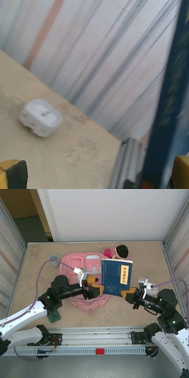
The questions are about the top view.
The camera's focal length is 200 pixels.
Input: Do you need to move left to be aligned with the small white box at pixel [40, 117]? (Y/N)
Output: Y
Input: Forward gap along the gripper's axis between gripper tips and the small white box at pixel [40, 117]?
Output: 13.1 in
